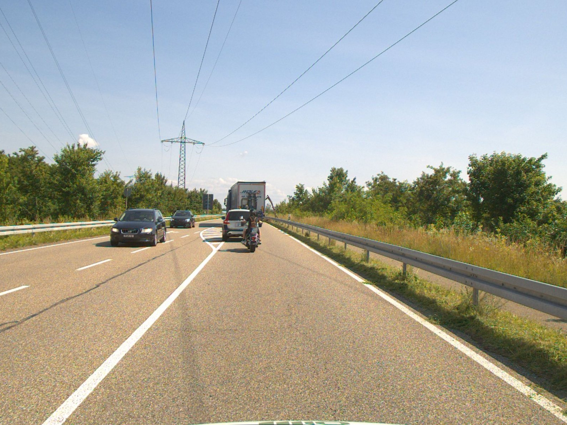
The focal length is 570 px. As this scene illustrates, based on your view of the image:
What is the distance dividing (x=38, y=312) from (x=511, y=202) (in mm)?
30523

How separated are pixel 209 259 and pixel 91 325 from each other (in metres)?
10.1

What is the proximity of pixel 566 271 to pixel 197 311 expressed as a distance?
324 inches

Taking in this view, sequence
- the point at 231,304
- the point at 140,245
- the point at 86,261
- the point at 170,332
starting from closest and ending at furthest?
the point at 170,332 < the point at 231,304 < the point at 86,261 < the point at 140,245

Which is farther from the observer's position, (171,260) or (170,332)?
(171,260)

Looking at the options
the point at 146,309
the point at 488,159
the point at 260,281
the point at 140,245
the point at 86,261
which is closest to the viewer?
the point at 146,309

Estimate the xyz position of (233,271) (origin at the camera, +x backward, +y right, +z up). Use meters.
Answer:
(-14.10, -1.25, -1.39)

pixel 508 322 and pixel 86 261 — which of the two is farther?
pixel 86 261

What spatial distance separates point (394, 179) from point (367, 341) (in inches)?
2294

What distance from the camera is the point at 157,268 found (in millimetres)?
14676

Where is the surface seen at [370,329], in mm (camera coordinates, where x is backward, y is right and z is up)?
(-7572, 1149, -1465)

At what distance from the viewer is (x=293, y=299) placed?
970 cm

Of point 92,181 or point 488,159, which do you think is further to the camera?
point 92,181

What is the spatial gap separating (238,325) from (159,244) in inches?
682

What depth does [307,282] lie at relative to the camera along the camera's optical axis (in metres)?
12.2

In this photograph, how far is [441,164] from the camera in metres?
50.4

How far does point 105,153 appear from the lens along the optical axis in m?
43.9

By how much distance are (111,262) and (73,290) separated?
558 centimetres

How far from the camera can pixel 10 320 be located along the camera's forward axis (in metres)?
7.66

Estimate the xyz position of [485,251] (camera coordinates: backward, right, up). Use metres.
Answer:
(-16.32, 5.72, -1.05)

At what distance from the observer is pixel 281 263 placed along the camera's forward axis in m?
16.5

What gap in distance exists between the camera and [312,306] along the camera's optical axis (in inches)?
357

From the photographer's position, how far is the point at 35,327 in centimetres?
717
